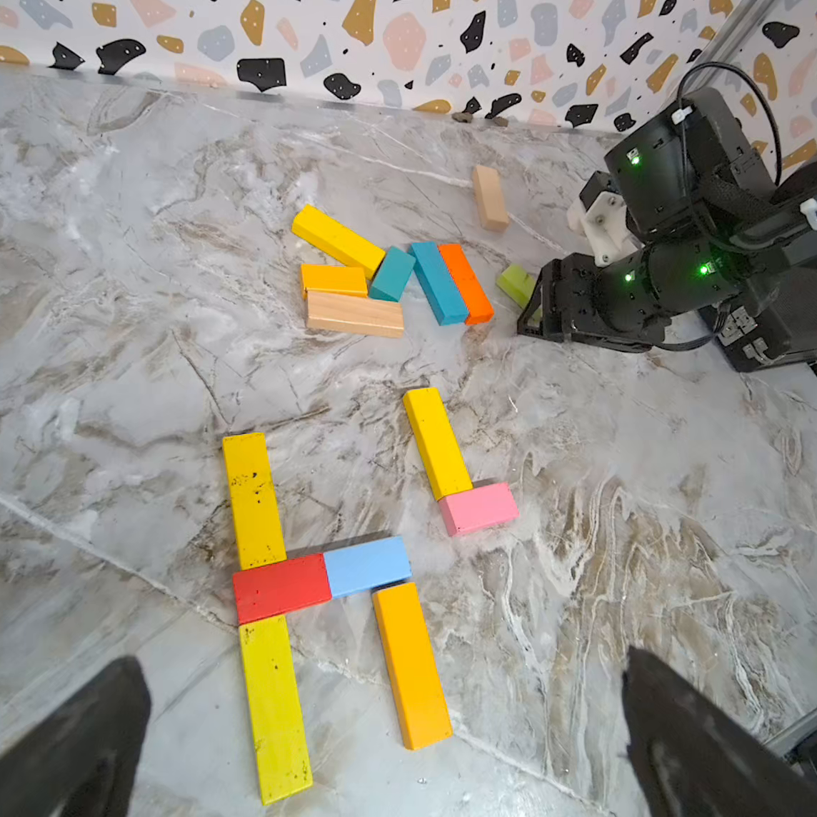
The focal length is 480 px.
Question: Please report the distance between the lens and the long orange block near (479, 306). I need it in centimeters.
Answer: About 48.4 centimeters

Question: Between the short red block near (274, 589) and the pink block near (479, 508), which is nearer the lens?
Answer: The short red block

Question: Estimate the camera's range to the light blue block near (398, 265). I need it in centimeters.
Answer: About 47.3 centimeters

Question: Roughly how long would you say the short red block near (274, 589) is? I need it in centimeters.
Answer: About 5.9 centimeters

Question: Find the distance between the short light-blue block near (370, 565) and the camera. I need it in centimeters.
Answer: About 33.6 centimeters

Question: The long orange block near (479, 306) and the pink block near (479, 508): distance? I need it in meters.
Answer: About 0.199 meters

